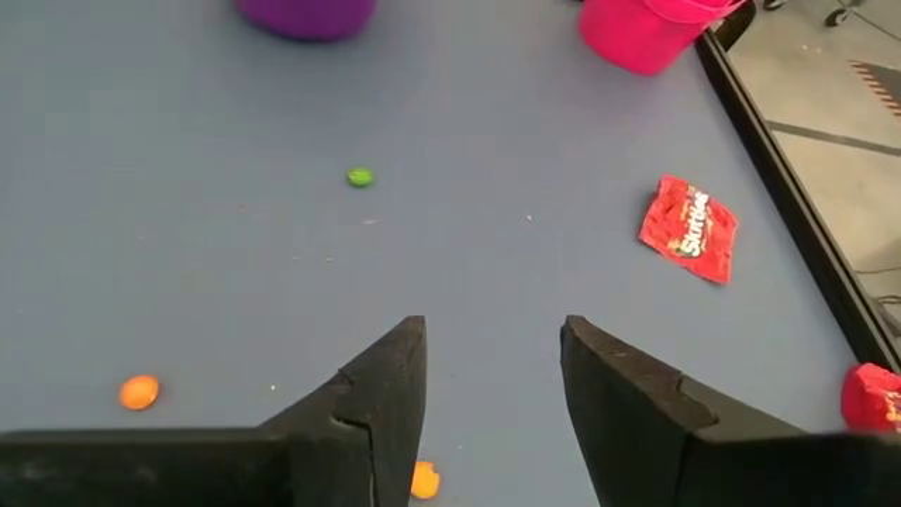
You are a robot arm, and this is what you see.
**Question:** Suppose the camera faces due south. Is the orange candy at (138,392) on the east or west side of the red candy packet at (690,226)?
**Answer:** East.

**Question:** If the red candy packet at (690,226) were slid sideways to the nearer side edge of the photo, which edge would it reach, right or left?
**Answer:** Right.

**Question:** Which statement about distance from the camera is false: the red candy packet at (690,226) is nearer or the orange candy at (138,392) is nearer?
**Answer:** The red candy packet is nearer.

